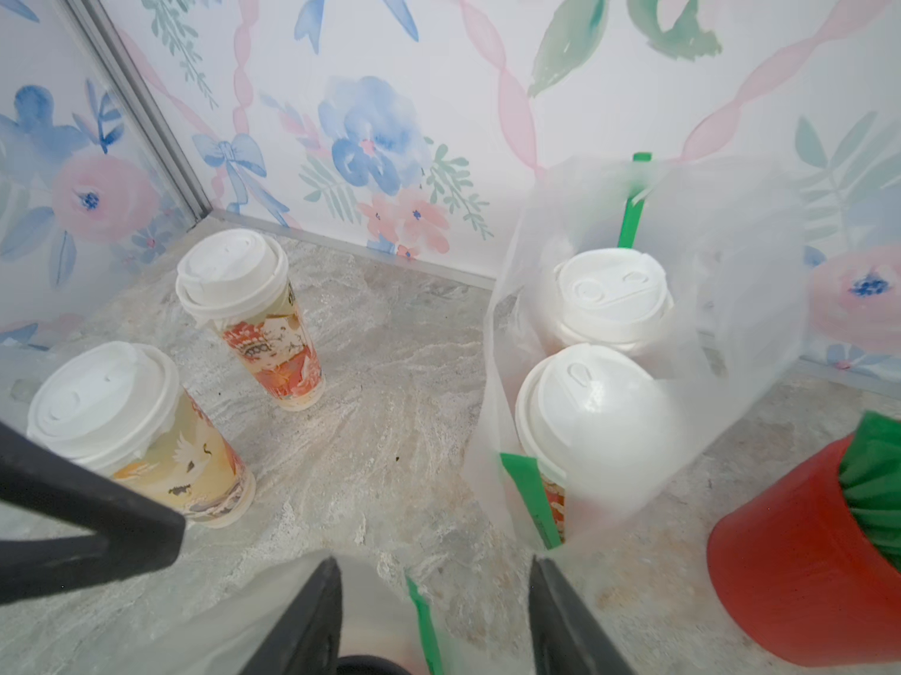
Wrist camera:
gripper advance to level with the cream-printed white-lidded cup seen at 233,286 - 0.236 meters.
the cream-printed white-lidded cup seen at 233,286 L-R distance from jaws - Left: 0.166 meters.
